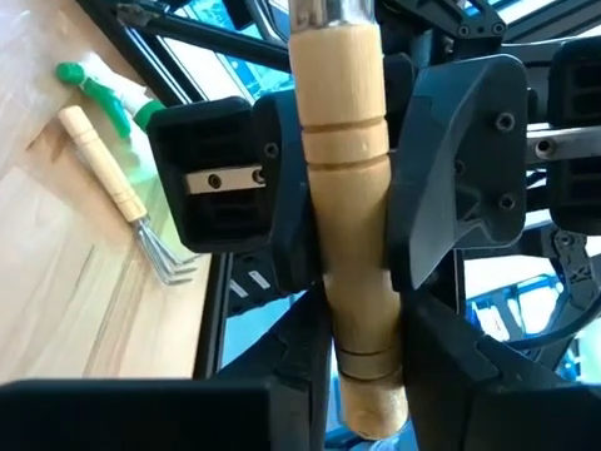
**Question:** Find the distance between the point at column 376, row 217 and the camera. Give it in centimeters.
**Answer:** 8.4cm.

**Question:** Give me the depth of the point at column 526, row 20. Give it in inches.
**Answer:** 16.3in.

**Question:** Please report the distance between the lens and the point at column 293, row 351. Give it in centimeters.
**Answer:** 6.7cm.

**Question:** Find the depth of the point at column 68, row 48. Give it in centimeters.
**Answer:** 35.6cm.

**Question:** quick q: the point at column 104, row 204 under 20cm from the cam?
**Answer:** Nope.

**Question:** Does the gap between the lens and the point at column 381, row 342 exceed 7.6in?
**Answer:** Nope.

